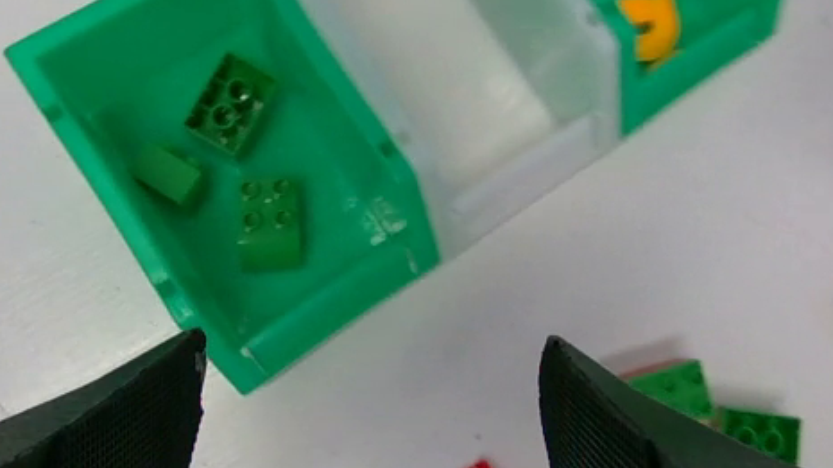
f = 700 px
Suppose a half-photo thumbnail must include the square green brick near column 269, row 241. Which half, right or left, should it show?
left

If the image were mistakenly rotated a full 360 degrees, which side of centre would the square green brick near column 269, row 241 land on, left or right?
left

